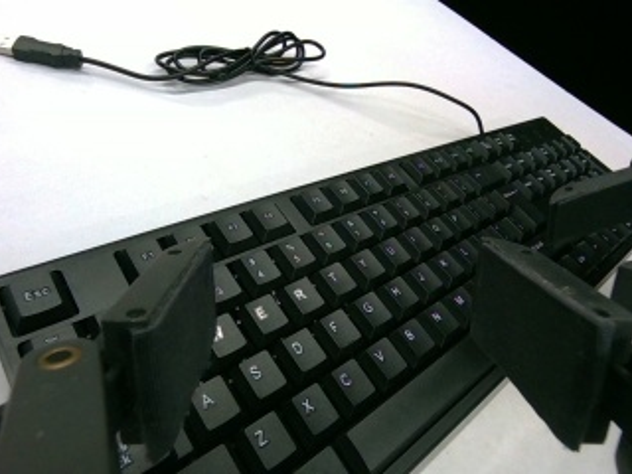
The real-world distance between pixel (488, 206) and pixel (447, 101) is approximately 17.4 cm.
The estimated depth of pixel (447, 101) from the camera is 39.4 cm.
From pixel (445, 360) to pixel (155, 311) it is 14.1 cm.
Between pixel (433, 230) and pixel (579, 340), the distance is 16.0 cm.
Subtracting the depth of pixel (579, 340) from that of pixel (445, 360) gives 10.8 cm.
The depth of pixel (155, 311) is 6.8 cm.
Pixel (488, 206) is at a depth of 25.8 cm.
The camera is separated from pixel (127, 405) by 6.5 cm.
